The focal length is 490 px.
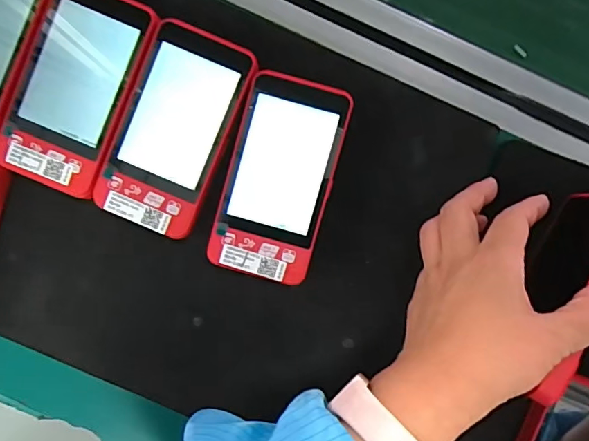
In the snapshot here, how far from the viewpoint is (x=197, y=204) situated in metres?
0.289

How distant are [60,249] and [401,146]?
22.5 cm

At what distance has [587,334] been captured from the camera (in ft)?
0.748

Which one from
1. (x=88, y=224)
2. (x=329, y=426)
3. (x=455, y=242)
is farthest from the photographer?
(x=88, y=224)

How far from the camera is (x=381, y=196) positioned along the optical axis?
308 millimetres

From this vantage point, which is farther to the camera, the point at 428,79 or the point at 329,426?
the point at 428,79

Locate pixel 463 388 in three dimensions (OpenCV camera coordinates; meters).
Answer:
(0.075, 0.074, 0.213)

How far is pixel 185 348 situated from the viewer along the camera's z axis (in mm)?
312

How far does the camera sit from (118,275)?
31.3 centimetres

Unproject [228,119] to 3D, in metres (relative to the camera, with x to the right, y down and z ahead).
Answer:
(-0.039, -0.059, 0.286)

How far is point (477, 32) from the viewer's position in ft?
1.039

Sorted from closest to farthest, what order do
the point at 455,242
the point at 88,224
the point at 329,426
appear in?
the point at 329,426 → the point at 455,242 → the point at 88,224

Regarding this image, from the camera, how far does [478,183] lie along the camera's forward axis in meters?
0.301

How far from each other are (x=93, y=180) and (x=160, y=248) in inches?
2.24

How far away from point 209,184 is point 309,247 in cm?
7.0

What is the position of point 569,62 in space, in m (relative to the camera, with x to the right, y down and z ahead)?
(0.175, -0.100, 0.317)

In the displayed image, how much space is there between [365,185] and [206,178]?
0.323 ft

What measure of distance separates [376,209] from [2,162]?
22.8 centimetres

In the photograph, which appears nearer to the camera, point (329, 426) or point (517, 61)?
point (329, 426)

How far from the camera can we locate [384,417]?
20.9 centimetres

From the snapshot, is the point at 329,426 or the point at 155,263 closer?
the point at 329,426

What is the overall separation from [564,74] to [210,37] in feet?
0.735

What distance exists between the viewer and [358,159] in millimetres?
304
